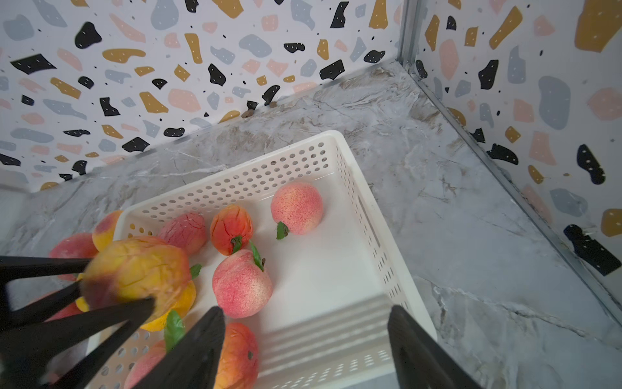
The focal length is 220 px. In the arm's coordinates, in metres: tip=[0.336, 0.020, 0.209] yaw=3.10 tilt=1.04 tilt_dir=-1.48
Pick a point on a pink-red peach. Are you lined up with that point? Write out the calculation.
Pink-red peach: pixel (296, 207)
Going straight down, the gripper lands at: (345, 333)
Offset right in the picture ~ -0.045 m
Offset up in the picture ~ 0.129 m
Picture right, in the arm's axes = (cos(yaw), sin(yaw)) = (cos(3.10), sin(3.10)) = (-0.999, 0.042)
Picture up, in the arm's axes = (-sin(yaw), cos(yaw)) = (-0.042, -0.999)
Move = offset right * picture right + offset up * picture up = -0.045 * (-0.999, 0.042) + 0.129 * (-0.042, -0.999) = (0.040, -0.131) m
New position = tip + move = (0.336, 0.020) + (0.040, -0.131) = (0.376, -0.111) m
Distance to move = sqrt(0.040**2 + (-0.131)**2) = 0.137 m
Lined up (within 0.02 m)? 0.137 >= 0.02, so no
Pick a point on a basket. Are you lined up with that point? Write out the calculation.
Basket: pixel (338, 270)
Going straight down, the gripper lands at: (345, 333)
Offset right in the picture ~ -0.004 m
Offset up in the picture ~ 0.068 m
Picture right, in the arm's axes = (cos(yaw), sin(yaw)) = (cos(3.10), sin(3.10)) = (-0.999, 0.042)
Picture up, in the arm's axes = (-sin(yaw), cos(yaw)) = (-0.042, -0.999)
Move = offset right * picture right + offset up * picture up = -0.004 * (-0.999, 0.042) + 0.068 * (-0.042, -0.999) = (0.001, -0.068) m
New position = tip + move = (0.336, 0.020) + (0.001, -0.068) = (0.337, -0.048) m
Distance to move = sqrt(0.001**2 + (-0.068)**2) = 0.068 m
Lined up (within 0.02 m)? 0.068 >= 0.02, so no
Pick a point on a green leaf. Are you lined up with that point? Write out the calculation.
Green leaf: pixel (173, 328)
Going straight down, the gripper lands at: (345, 333)
Offset right in the picture ~ -0.189 m
Offset up in the picture ~ 0.003 m
Picture right, in the arm's axes = (cos(yaw), sin(yaw)) = (cos(3.10), sin(3.10)) = (-0.999, 0.042)
Picture up, in the arm's axes = (-sin(yaw), cos(yaw)) = (-0.042, -0.999)
Move = offset right * picture right + offset up * picture up = -0.189 * (-0.999, 0.042) + 0.003 * (-0.042, -0.999) = (0.189, -0.011) m
New position = tip + move = (0.336, 0.020) + (0.189, -0.011) = (0.525, 0.009) m
Distance to move = sqrt(0.189**2 + (-0.011)**2) = 0.189 m
Lined up (within 0.02 m)? 0.189 >= 0.02, so no
